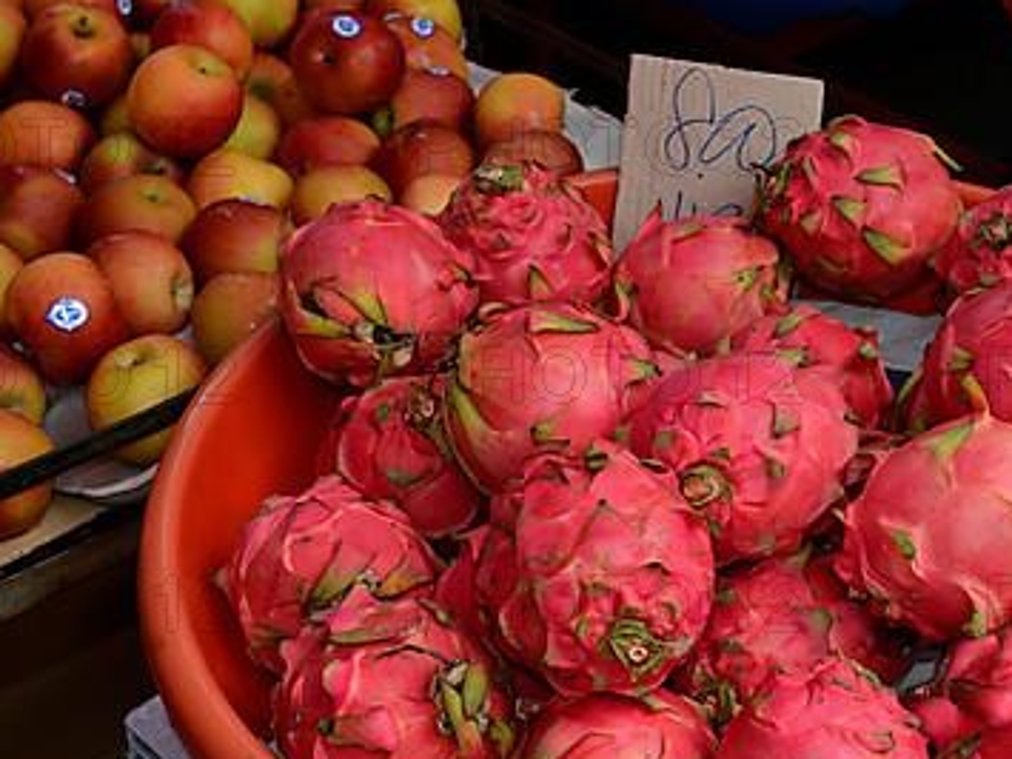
Operator: Guess how far the pink dragon fruit seen at (973, 529) is from the lens. Roughly is fine.
Robot: 101 cm.
Operator: So how far is the pink dragon fruit seen at (973, 529) from the spot at pixel (511, 206)? Roughly is fine.
Robot: 28 cm.
Operator: Let me know the depth of the cardboard price tag seen at (705, 138). Roughly is fine.
Robot: 126 cm.
